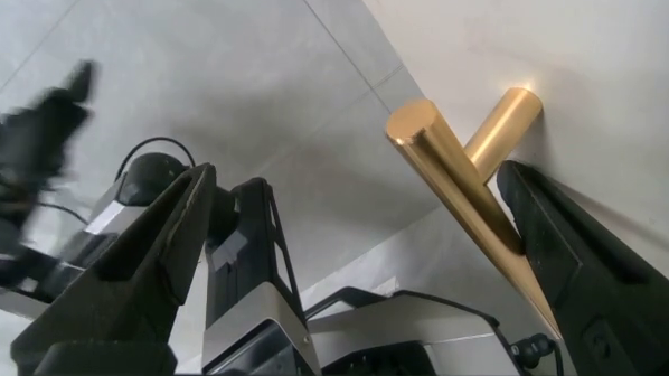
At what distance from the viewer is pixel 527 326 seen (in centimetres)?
68.4

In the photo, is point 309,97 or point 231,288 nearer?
point 231,288

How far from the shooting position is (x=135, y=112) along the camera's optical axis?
2.145 ft

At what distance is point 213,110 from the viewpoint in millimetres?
652

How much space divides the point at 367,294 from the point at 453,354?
0.179 metres

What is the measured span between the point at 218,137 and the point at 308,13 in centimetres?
27.9

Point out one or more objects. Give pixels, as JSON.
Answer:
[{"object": "handle", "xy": [455, 172]}]

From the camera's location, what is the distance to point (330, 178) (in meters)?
0.802

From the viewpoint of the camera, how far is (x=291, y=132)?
0.705 meters

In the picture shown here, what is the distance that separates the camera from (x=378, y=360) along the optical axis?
566mm

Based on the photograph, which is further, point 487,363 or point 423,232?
point 423,232

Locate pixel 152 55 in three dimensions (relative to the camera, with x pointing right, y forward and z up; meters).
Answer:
(-0.296, 0.588, 0.216)

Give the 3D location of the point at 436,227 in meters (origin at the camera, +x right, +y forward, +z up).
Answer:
(0.253, 0.910, -0.097)

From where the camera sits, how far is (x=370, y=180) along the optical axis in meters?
0.818

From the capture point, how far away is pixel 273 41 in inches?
23.08

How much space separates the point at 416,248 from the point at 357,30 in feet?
1.834

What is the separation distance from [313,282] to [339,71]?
65.1cm

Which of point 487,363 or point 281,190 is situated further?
point 281,190
